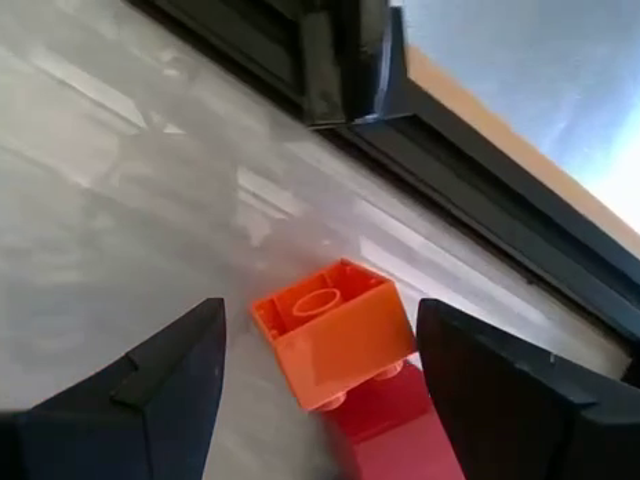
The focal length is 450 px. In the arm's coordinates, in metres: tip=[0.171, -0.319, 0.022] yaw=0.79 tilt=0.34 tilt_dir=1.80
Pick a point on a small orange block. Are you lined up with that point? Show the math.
Small orange block: at (334, 323)
Going straight down, the gripper lands at: (316, 322)
Gap right in the image ≈ 0.002 m
Gap up in the image ≈ 0.002 m
Image right, in the arm's axes = (cos(yaw), sin(yaw)) = (cos(0.79), sin(0.79)) = (0.704, 0.710)
Image up, in the arm's axes = (-sin(yaw), cos(yaw)) = (-0.710, 0.704)
Move = gap right × image right + gap up × image up = 0.002 × (0.704, 0.710) + 0.002 × (-0.710, 0.704) = (0.000, 0.003) m
New position = tip + move = (0.171, -0.319) + (0.000, 0.003) = (0.171, -0.316) m
Length of the move = √(0.000² + 0.003²) = 0.003 m
Lined up (within 0.02 m)? 0.003 < 0.02, so yes
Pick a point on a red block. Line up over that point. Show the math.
Red block: at (395, 455)
Going straight down, the gripper lands at: (316, 322)
Gap right in the image ≈ 0.020 m
Gap up in the image ≈ -0.033 m
Image right, in the arm's axes = (cos(yaw), sin(yaw)) = (cos(0.79), sin(0.79)) = (0.704, 0.710)
Image up, in the arm's axes = (-sin(yaw), cos(yaw)) = (-0.710, 0.704)
Move = gap right × image right + gap up × image up = 0.020 × (0.704, 0.710) + (-0.033) × (-0.710, 0.704) = (0.038, -0.009) m
New position = tip + move = (0.171, -0.319) + (0.038, -0.009) = (0.209, -0.328) m
Length of the move = √(0.038² + (-0.009)²) = 0.039 m
Lined up before moving (within 0.02 m)? 0.039 ≥ 0.02, so no
